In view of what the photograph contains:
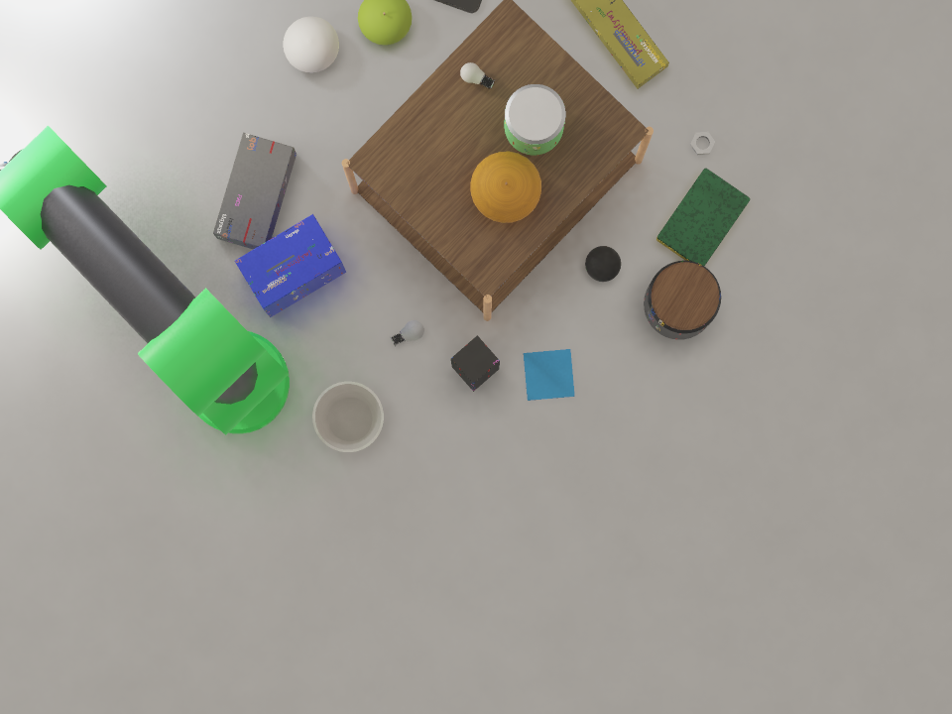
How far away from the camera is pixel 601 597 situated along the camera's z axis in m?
4.843

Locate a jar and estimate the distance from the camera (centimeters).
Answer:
[682, 299], 471.2 centimeters

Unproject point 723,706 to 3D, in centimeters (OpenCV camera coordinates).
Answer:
(29.3, 41.5, 483.6)

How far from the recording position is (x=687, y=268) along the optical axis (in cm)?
471.4

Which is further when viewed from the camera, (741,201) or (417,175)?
(741,201)

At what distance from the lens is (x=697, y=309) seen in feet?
15.457

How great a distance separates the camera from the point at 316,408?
4.777 meters

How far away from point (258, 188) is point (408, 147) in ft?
1.004

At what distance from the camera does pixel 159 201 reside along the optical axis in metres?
4.869

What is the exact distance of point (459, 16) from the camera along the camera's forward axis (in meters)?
4.880

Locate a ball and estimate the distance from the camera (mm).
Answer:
(603, 264), 4821 mm

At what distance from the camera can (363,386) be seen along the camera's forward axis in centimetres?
477.5

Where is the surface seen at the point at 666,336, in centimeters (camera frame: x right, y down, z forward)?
(22.7, -2.4, 484.0)

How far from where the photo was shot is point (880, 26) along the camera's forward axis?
487.9cm

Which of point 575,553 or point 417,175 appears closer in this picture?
point 417,175

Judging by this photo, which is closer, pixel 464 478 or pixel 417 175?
pixel 417 175

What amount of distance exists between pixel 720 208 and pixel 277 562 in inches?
26.51

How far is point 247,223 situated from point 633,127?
0.515m

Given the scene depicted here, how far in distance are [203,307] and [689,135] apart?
0.804 meters
